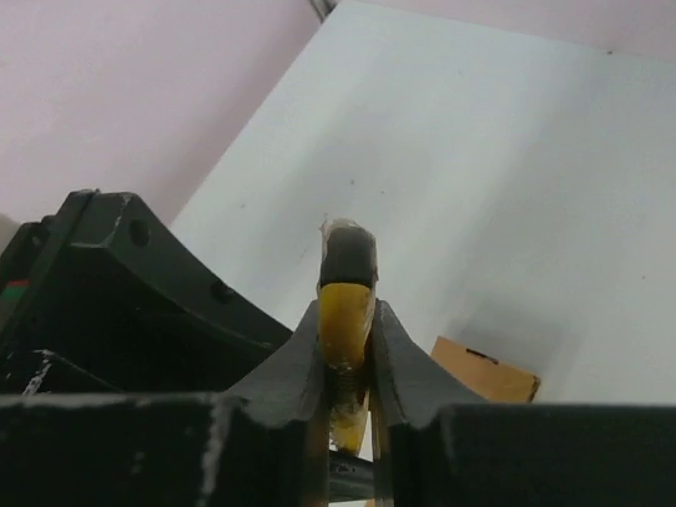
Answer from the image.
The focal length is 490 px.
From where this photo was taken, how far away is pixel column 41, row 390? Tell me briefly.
It's about 111 mm away.
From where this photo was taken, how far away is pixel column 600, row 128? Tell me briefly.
It's about 512 mm away.
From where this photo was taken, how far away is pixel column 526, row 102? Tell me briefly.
It's about 567 mm away.
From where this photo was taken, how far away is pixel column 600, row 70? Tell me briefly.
It's about 540 mm away.
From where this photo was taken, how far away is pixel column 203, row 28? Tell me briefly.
It's about 705 mm away.
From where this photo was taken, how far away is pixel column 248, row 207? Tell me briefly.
It's about 699 mm away.
